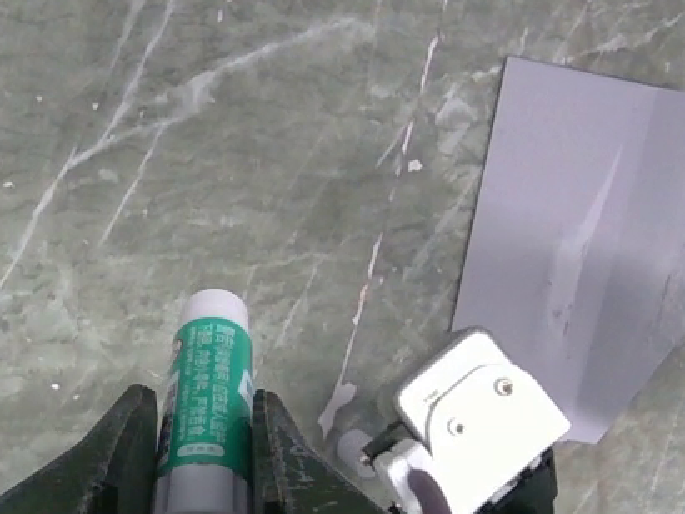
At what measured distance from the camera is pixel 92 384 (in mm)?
321

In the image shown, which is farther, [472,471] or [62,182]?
[62,182]

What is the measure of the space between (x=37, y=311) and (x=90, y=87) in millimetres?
99

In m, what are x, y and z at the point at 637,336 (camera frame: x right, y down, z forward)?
(0.181, 0.050, 0.472)

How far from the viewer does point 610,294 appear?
1.526 ft

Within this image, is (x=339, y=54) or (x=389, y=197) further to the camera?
(x=389, y=197)

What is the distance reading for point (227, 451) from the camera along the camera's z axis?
0.435 feet

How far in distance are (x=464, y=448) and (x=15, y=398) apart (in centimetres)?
20.0

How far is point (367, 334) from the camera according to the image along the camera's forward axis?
393 millimetres

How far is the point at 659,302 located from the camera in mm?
491

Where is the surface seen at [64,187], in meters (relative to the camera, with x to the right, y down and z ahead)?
(-0.119, -0.030, 0.298)

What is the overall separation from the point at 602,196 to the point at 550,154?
0.048 m

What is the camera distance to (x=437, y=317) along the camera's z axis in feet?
1.357

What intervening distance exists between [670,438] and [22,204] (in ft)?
1.551

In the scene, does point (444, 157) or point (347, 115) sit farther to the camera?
point (444, 157)

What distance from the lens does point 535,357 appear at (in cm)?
45.0

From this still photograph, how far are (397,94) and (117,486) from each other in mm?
307

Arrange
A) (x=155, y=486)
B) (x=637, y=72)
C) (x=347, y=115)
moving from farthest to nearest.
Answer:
1. (x=637, y=72)
2. (x=347, y=115)
3. (x=155, y=486)

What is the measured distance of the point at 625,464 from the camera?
1.730 feet

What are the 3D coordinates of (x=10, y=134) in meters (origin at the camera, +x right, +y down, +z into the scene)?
(-0.135, -0.051, 0.283)

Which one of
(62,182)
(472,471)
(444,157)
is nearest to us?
(472,471)

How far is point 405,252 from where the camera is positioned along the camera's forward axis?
0.394 meters

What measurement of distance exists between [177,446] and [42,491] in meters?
0.049
